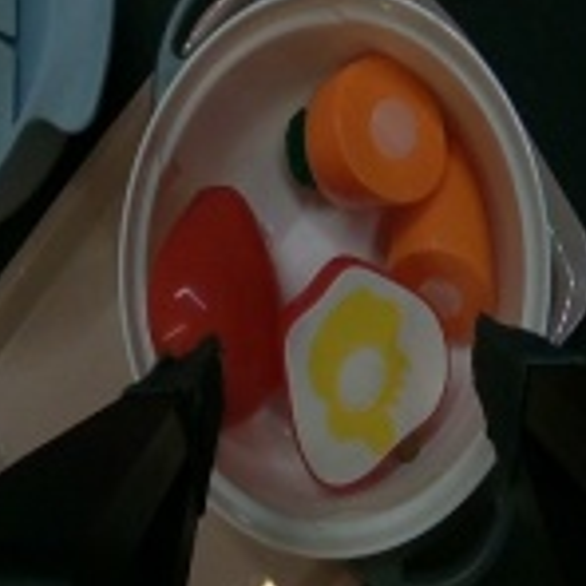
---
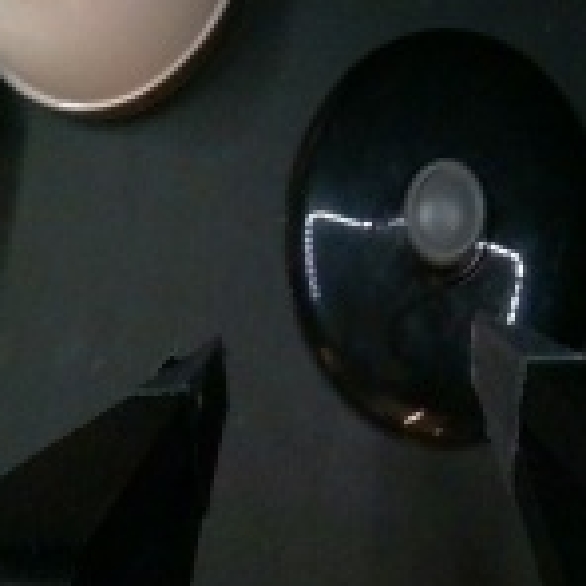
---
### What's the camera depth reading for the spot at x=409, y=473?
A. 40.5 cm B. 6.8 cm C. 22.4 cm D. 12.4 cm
C.

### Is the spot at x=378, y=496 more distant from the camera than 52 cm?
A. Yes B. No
B.

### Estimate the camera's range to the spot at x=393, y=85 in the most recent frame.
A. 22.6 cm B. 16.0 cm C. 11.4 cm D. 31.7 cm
A.

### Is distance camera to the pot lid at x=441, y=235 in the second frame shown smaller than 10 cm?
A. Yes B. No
B.

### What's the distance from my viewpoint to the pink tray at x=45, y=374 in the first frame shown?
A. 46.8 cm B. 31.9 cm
B.

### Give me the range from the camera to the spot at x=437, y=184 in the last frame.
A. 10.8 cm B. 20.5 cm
B.

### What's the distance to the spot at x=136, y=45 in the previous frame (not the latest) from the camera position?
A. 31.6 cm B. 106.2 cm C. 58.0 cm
A.

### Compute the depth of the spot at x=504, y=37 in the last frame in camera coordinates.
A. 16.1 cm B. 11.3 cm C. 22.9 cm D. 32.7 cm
C.

